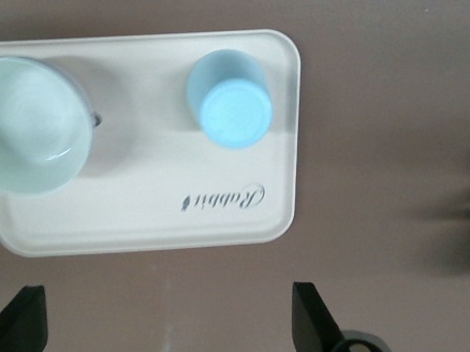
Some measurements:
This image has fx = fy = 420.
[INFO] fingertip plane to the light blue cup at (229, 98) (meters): 0.15
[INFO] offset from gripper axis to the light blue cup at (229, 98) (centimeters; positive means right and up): 3, 8
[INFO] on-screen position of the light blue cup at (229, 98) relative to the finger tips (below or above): above
